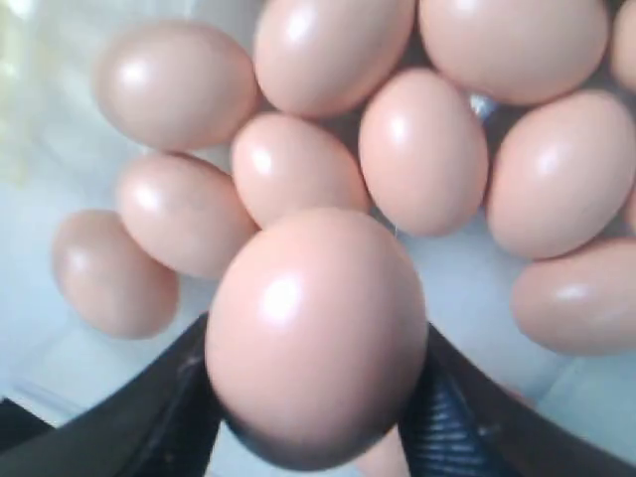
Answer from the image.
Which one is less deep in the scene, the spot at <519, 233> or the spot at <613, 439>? The spot at <519, 233>.
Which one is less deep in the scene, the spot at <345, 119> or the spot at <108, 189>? The spot at <345, 119>.
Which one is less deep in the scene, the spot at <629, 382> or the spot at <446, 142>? The spot at <446, 142>.
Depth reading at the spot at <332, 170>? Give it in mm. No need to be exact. 156 mm.
